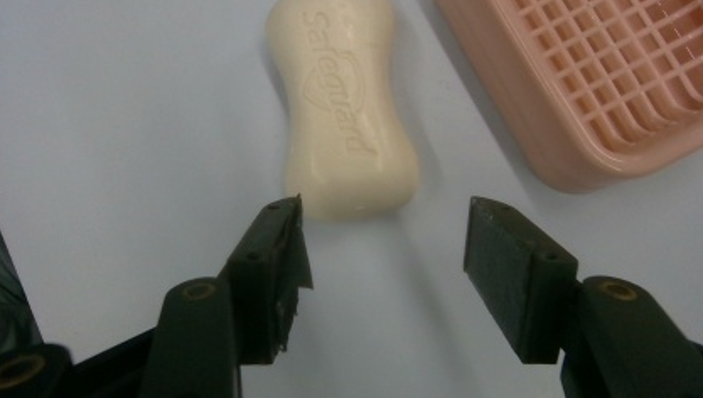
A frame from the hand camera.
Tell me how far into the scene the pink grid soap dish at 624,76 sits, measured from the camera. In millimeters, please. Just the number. 148
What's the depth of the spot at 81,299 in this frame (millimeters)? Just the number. 160
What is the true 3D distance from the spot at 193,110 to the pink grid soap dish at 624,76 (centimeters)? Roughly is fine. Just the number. 18
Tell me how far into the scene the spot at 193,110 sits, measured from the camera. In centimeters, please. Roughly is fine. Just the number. 16
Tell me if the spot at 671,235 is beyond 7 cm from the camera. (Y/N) Y
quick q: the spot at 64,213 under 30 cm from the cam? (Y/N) Y
